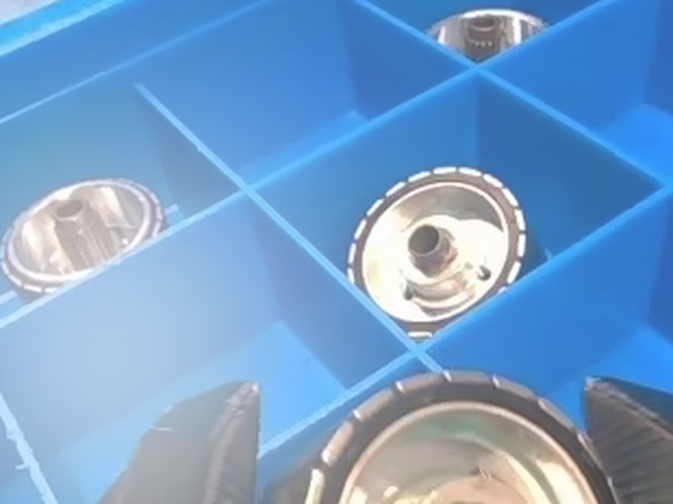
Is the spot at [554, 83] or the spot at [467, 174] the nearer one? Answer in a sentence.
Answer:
The spot at [467, 174] is closer to the camera.
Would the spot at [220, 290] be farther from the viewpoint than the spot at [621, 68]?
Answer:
no
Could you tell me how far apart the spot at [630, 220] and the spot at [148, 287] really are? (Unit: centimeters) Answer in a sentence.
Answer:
They're about 8.7 cm apart.
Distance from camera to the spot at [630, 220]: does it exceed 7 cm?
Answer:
yes
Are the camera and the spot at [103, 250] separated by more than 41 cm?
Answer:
no
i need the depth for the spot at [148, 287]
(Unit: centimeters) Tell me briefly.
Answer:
About 16.0 cm from the camera.
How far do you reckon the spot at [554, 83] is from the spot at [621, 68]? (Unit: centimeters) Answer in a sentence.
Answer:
It comes to 2.3 cm.
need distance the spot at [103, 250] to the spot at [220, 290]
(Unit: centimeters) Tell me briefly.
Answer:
~2.8 cm
